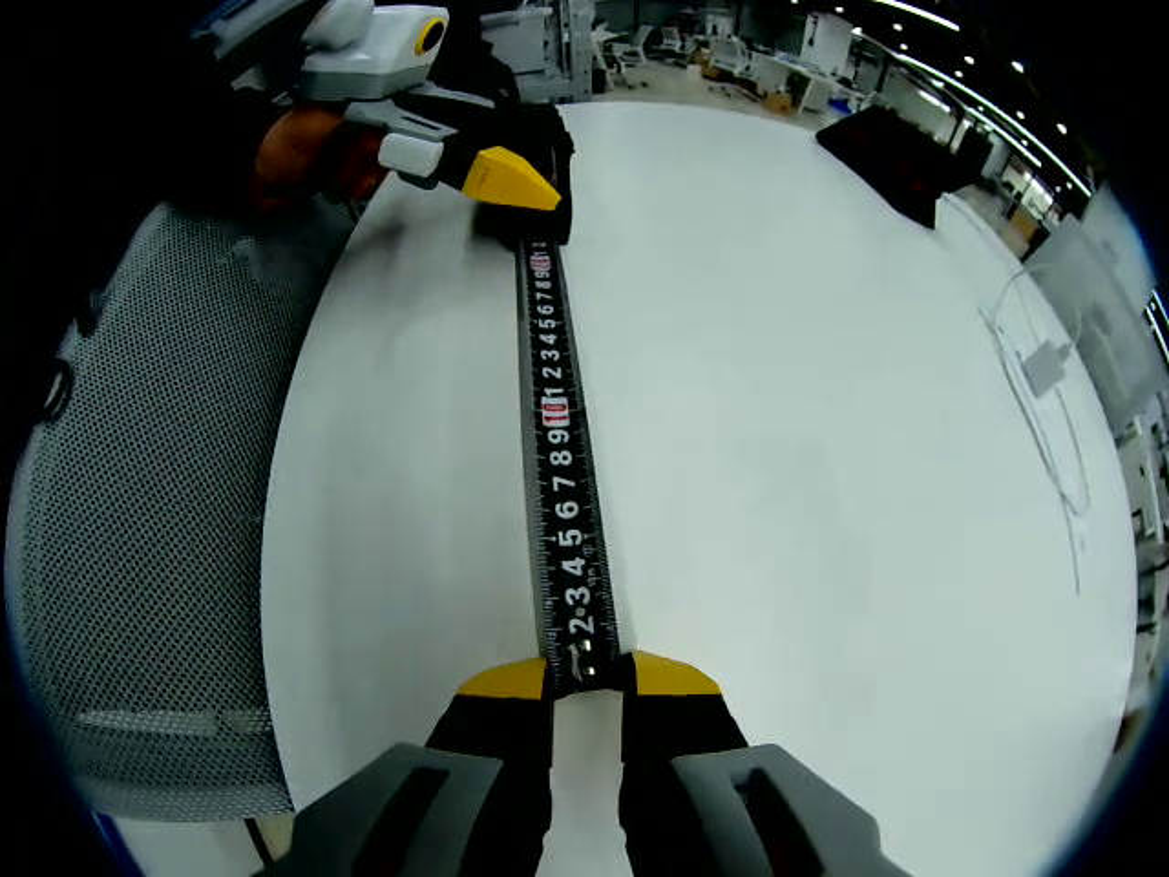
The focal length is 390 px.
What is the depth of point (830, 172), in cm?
28.2
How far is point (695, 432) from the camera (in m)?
0.158
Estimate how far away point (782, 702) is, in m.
0.115
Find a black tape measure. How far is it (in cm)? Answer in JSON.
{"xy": [570, 561], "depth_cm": 11.6}
